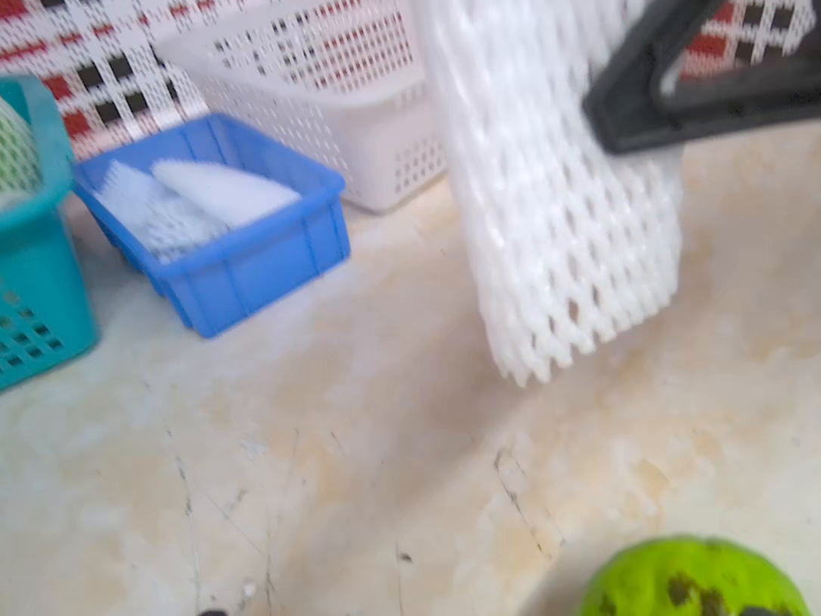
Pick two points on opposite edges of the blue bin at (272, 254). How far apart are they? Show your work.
Real span ≈ 13.8 cm
Edges: (128, 260), (307, 157)
Apparent span = √((307 − 128)² + (260 − 157)²) = 207 px
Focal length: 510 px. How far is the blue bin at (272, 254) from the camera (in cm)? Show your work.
Depth = focal length × real span / apparent span = 510 × 13.8 / 207 = 34.0 cm
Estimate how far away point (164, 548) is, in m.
0.240
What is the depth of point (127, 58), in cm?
54.0
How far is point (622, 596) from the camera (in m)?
0.147
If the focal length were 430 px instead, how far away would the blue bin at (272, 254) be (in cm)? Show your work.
Depth = focal length × real span / apparent span = 430 × 13.8 / 207 = 28.7 cm
